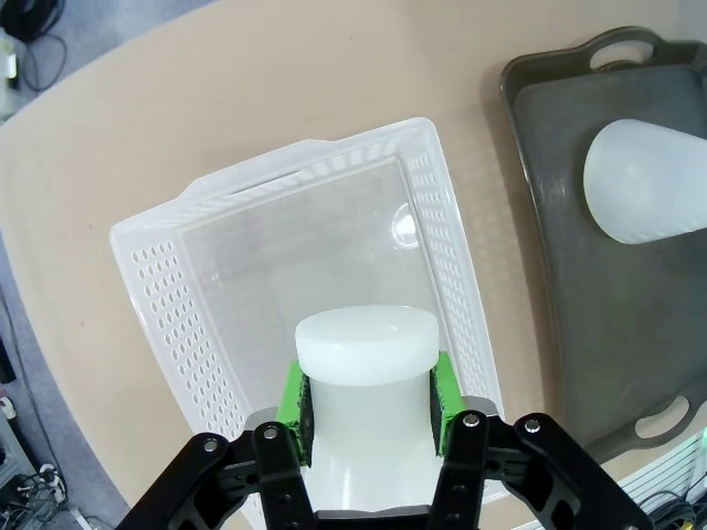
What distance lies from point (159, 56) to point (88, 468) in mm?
1758

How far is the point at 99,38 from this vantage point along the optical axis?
1009 millimetres

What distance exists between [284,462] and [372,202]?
22.0 centimetres

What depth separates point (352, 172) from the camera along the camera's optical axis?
0.283 meters

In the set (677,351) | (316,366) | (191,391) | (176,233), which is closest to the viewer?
(316,366)

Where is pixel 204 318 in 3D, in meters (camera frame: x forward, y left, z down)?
(0.304, 0.118, 0.038)

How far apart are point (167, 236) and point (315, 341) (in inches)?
7.99

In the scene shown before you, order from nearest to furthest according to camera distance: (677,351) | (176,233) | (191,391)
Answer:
1. (191,391)
2. (176,233)
3. (677,351)

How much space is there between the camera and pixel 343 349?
12.6cm

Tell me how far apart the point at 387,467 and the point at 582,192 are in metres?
0.272

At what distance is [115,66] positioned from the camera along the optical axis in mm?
266

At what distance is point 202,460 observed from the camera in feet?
0.321

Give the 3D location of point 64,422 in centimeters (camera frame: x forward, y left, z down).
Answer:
(125.9, 118.6, 62.4)

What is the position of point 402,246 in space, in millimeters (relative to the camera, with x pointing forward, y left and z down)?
(296, -37, -18)

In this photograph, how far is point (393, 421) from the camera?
0.426ft

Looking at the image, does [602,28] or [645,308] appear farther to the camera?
[645,308]

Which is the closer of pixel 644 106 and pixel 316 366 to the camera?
pixel 316 366

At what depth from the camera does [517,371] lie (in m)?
0.322

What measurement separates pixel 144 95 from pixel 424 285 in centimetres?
27.3

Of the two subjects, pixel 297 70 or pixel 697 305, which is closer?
pixel 297 70

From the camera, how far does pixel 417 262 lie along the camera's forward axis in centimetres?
29.9

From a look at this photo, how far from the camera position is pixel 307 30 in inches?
10.43

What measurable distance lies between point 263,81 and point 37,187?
0.236 meters
